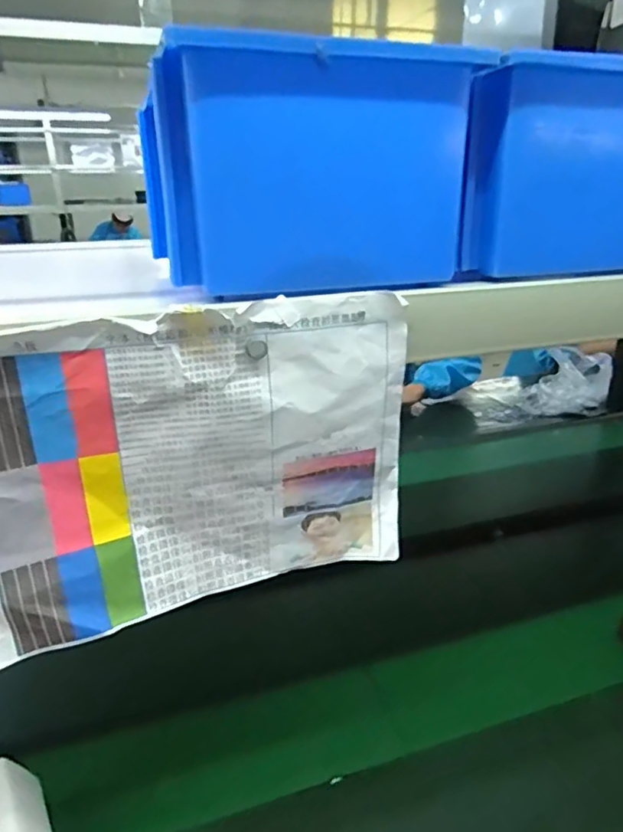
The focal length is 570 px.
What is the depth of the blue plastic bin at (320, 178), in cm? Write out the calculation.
Edge pixels: (149, 64), (496, 64)
Real span: about 23.6 cm
Span in pixels = 496 - 149 = 347 px
Depth = focal length * real span / span in pixels = 570 * 23.6 / 347 = 38.8 cm
